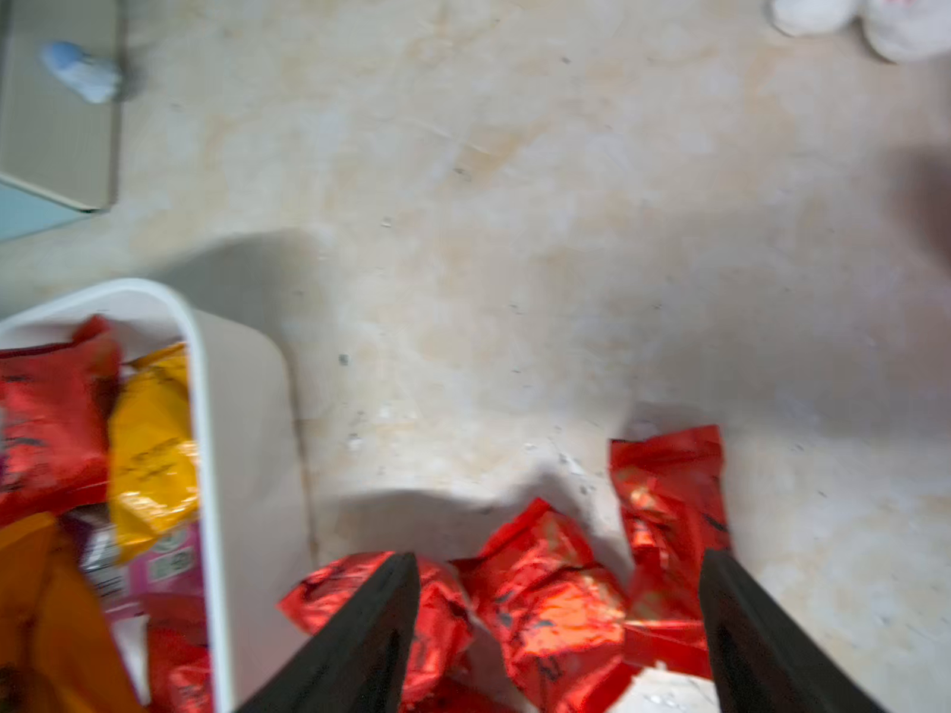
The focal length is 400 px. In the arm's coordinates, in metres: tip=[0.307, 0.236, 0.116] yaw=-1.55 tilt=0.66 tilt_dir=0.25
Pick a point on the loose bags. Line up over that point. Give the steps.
Loose bags: pixel (544, 598)
Spot straight below the gripper: (575, 501)
Offset right in the picture ≈ -0.012 m
Offset up in the picture ≈ -0.035 m
Picture right, in the arm's axes = (cos(yaw), sin(yaw)) = (cos(-1.55), sin(-1.55)) = (0.021, -1.000)
Picture up, in the arm's axes = (-sin(yaw), cos(yaw)) = (1.000, 0.021)
Move = offset right × picture right + offset up × picture up = -0.012 × (0.021, -1.000) + (-0.035) × (1.000, 0.021) = (-0.035, 0.011) m
Goal = tip + move = (0.307, 0.236) + (-0.035, 0.011) = (0.272, 0.247) m
Length of the move = √((-0.035)² + 0.011²) = 0.037 m
Lined up already (within 0.02 m)? 0.037 ≥ 0.02, so no
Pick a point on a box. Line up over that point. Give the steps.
Box: pixel (202, 369)
Spot straight below the gripper: (575, 501)
Offset right in the picture ≈ -0.149 m
Offset up in the picture ≈ 0.055 m
Picture right, in the arm's axes = (cos(yaw), sin(yaw)) = (cos(-1.55), sin(-1.55)) = (0.021, -1.000)
Picture up, in the arm's axes = (-sin(yaw), cos(yaw)) = (1.000, 0.021)
Move = offset right × picture right + offset up × picture up = -0.149 × (0.021, -1.000) + 0.055 × (1.000, 0.021) = (0.052, 0.150) m
Goal = tip + move = (0.307, 0.236) + (0.052, 0.150) = (0.359, 0.386) m
Length of the move = √(0.052² + 0.150²) = 0.159 m
Lined up already (within 0.02 m)? 0.159 ≥ 0.02, so no
